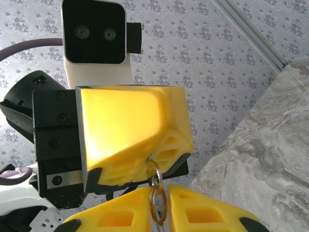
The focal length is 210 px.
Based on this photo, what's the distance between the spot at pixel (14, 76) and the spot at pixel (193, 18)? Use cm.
62.9 cm
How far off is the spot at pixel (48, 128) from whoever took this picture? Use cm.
13.1 cm
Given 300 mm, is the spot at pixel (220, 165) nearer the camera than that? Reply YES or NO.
NO
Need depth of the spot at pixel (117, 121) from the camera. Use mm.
79 mm
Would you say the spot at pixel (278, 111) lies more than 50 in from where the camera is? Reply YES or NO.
NO
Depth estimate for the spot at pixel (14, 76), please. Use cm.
65.7 cm
